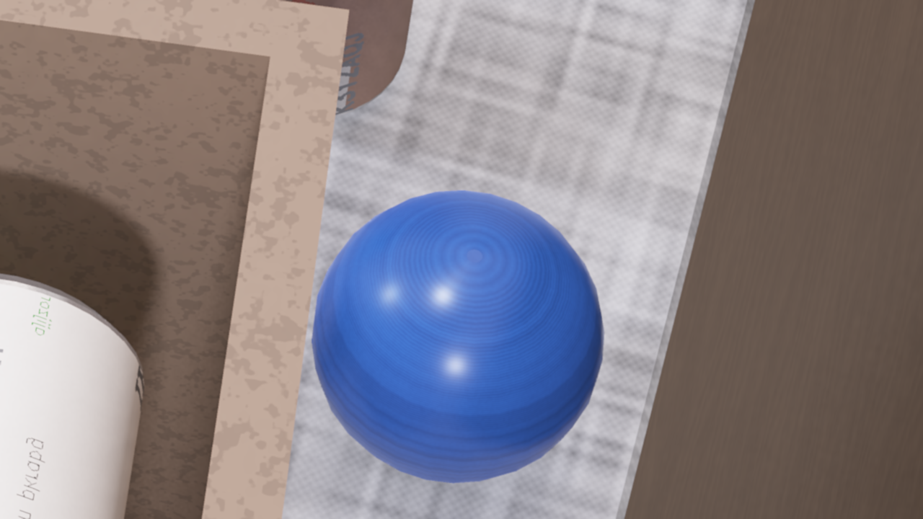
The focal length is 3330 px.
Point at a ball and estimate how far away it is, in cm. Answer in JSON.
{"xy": [458, 336], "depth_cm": 72.7}
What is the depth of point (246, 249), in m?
0.54
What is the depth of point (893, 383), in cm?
173.0
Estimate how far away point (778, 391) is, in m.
1.72
